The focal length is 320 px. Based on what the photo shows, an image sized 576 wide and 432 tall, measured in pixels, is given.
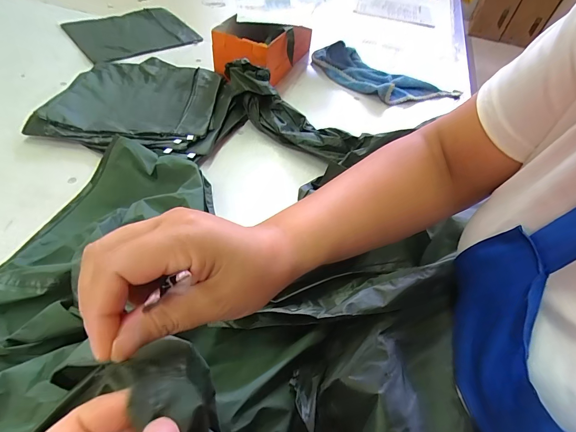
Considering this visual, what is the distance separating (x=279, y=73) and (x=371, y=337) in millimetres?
755

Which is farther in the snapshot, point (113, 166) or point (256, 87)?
point (256, 87)

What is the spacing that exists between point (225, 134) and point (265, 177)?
131mm

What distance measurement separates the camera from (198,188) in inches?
18.73

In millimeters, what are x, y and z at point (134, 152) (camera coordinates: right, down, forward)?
(-260, -107, 541)

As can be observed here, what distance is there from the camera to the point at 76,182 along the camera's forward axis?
1.864 ft

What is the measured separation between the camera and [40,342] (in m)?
0.357

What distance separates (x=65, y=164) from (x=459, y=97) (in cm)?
98.6

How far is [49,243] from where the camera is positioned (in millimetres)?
485

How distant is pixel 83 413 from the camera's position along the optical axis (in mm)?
127

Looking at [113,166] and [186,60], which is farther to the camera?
[186,60]

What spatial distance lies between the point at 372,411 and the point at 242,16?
94.9cm

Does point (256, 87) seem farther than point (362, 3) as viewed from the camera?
No

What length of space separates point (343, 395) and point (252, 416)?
102mm

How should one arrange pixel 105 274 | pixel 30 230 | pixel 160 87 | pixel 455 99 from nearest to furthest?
pixel 105 274 < pixel 30 230 < pixel 160 87 < pixel 455 99

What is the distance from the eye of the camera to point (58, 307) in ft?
1.201

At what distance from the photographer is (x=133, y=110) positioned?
690 millimetres

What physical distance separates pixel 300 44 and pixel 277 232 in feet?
2.791

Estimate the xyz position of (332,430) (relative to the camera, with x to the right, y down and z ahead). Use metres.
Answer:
(0.049, 0.231, 0.345)

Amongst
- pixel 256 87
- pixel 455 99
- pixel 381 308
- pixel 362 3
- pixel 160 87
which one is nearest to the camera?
pixel 381 308

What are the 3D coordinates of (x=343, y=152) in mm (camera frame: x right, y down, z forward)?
(109, -124, 625)

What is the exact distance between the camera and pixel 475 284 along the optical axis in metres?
0.249

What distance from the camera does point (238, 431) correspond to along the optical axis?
0.334 m
